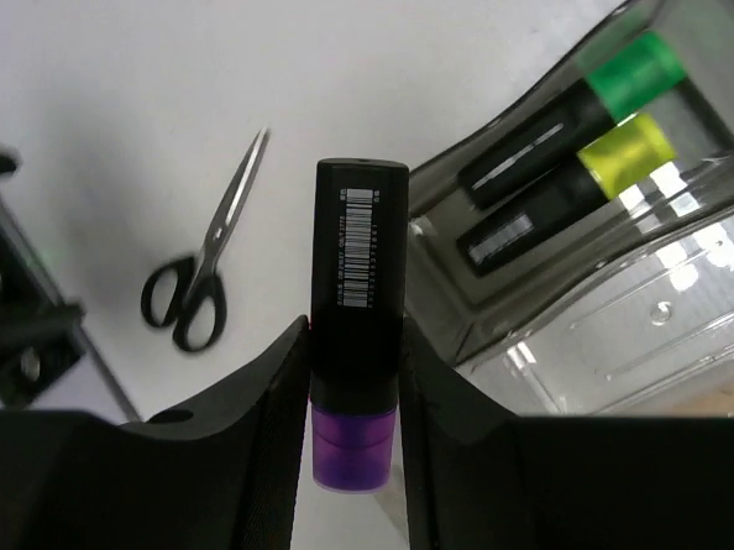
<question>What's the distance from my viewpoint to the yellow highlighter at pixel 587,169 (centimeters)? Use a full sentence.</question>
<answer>The camera is separated from the yellow highlighter at pixel 587,169 by 21.9 centimeters.</answer>
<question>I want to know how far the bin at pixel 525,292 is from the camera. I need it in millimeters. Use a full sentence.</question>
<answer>The depth of the bin at pixel 525,292 is 252 millimeters.</answer>
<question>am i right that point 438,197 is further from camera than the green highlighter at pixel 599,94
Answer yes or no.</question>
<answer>yes</answer>
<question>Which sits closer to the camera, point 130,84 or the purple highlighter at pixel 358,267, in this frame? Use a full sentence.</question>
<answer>When point 130,84 and the purple highlighter at pixel 358,267 are compared by distance to the camera, the closer is the purple highlighter at pixel 358,267.</answer>
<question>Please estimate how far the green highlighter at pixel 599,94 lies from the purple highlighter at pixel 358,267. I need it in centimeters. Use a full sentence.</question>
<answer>The distance from the green highlighter at pixel 599,94 to the purple highlighter at pixel 358,267 is 15.7 centimeters.</answer>
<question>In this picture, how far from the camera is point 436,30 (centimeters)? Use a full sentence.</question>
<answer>From the lens, point 436,30 is about 24.9 centimeters away.</answer>
